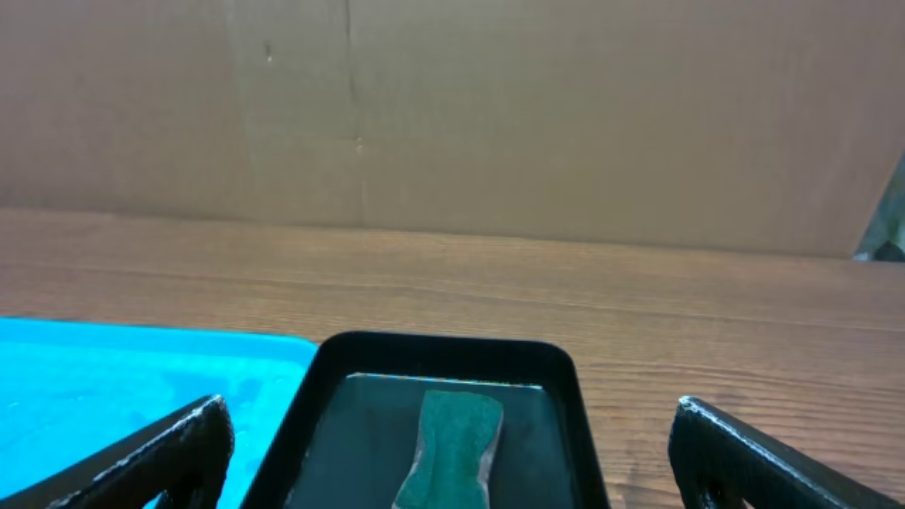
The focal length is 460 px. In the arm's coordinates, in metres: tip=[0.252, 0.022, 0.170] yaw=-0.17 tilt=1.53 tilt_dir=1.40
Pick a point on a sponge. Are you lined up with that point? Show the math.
Sponge: pixel (453, 446)
Spot straight below the gripper: below the image
Error right in the image ≈ 0.006 m
Error up in the image ≈ 0.124 m
Image right, in the arm's axes = (cos(yaw), sin(yaw)) = (cos(-0.17), sin(-0.17)) = (0.986, -0.169)
Image up, in the arm's axes = (-sin(yaw), cos(yaw)) = (0.169, 0.986)
Move = error right × image right + error up × image up = 0.006 × (0.986, -0.169) + 0.124 × (0.169, 0.986) = (0.027, 0.121) m
Goal = tip + move = (0.252, 0.022) + (0.027, 0.121) = (0.279, 0.143) m
Length of the move = √(0.027² + 0.121²) = 0.124 m
Lined up (within 0.02 m)? 0.124 ≥ 0.02, so no
